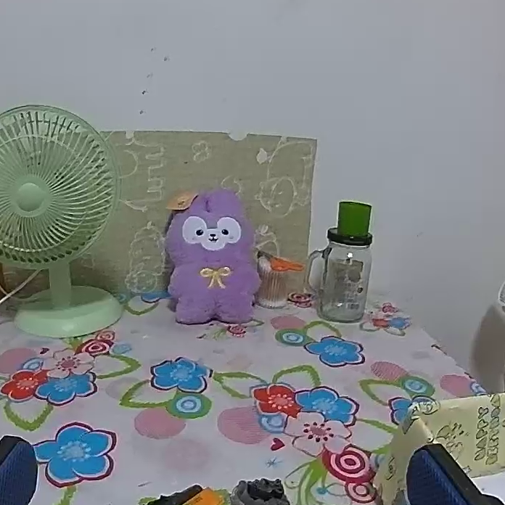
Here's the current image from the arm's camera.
Question: Could you tell me the width of the purple plush toy near [212, 236]?
Answer: 13 cm

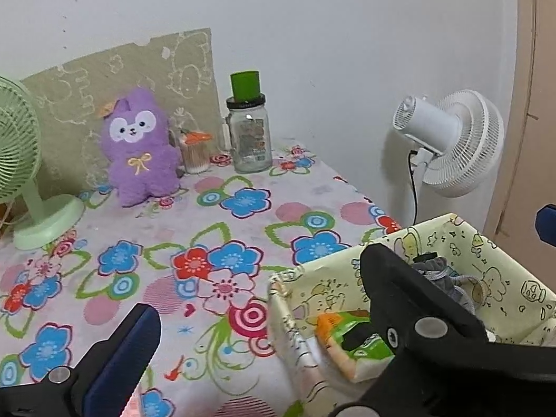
Question: Could you tell me the width of the small jar near [247, 118]?
Answer: 7 cm

